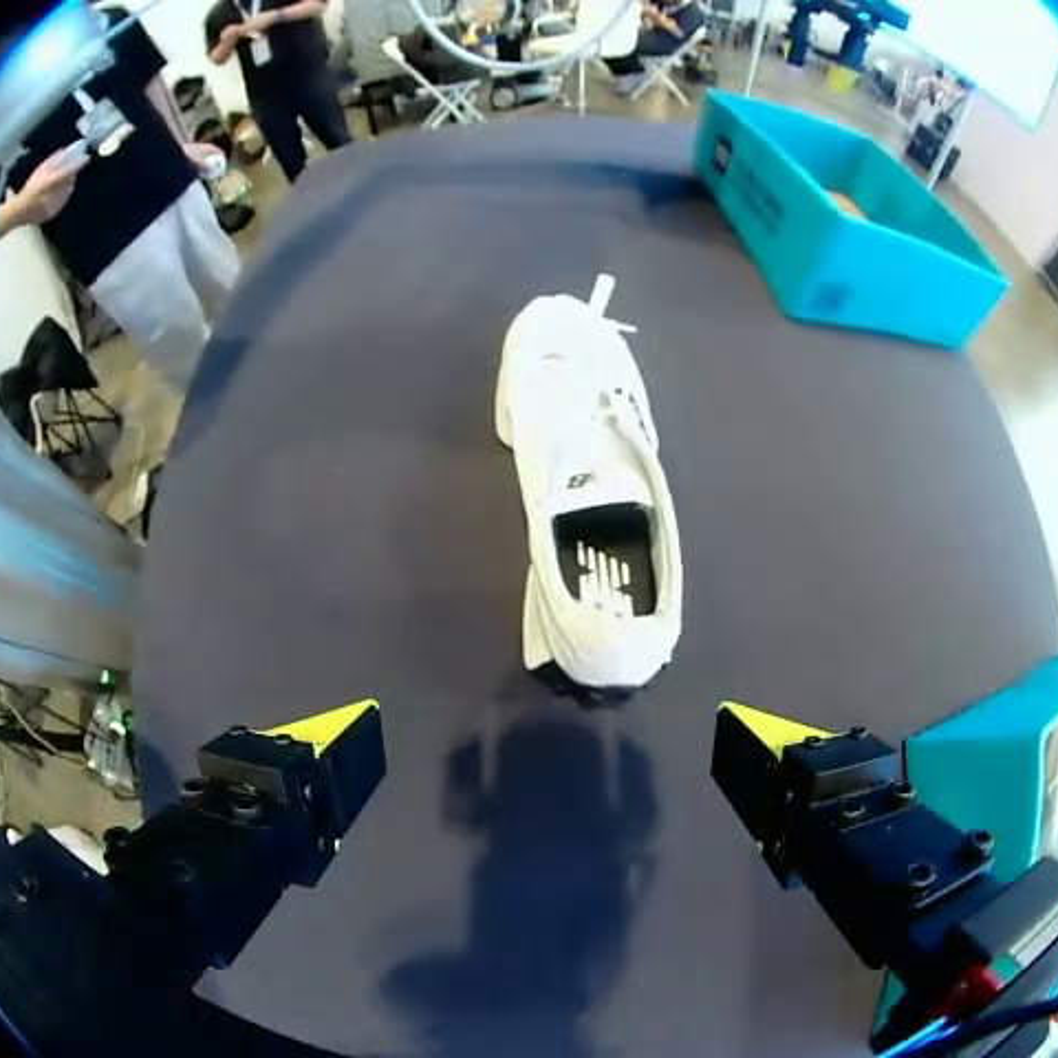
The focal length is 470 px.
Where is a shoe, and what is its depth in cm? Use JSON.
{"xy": [600, 622], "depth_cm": 19.7}
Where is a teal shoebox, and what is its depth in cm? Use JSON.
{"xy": [900, 270], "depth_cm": 29.9}
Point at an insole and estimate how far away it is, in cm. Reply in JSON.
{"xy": [600, 541], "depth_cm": 27.3}
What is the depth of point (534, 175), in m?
0.484
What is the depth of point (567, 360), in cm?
26.9
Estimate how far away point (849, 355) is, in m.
0.381
